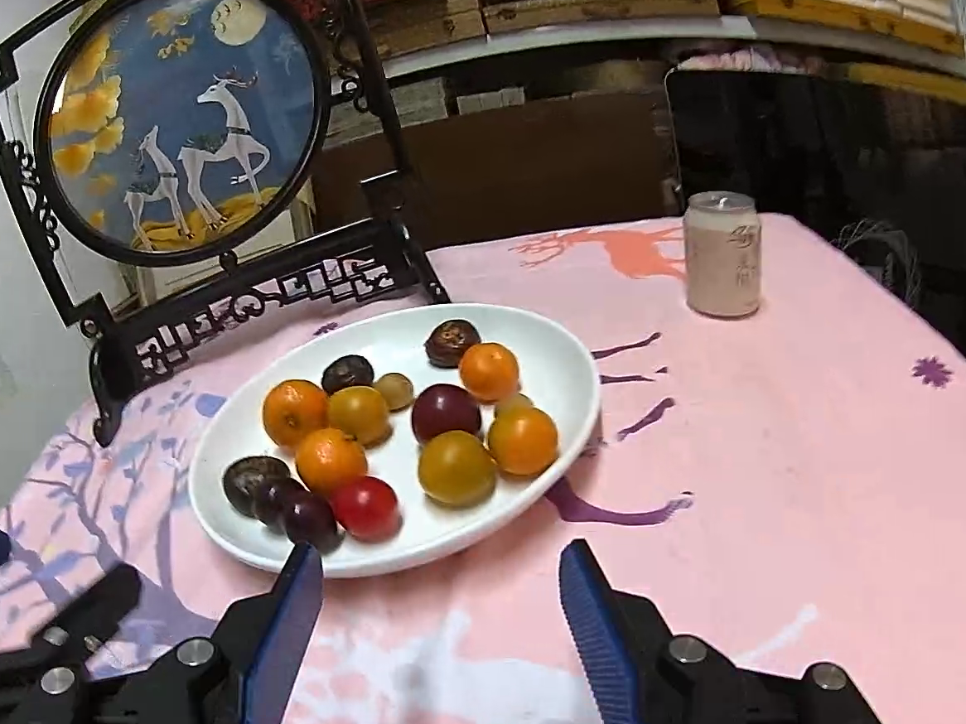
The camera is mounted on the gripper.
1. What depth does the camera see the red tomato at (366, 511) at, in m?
Approx. 0.241 metres
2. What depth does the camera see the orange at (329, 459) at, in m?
Approx. 0.260 metres
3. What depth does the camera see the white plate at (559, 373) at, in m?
Approx. 0.313 metres
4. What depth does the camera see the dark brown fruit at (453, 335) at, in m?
Approx. 0.367 metres
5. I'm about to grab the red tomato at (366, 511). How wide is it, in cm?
Approx. 3.0 centimetres
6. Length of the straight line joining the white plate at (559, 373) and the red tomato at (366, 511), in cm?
Approx. 15.0 centimetres
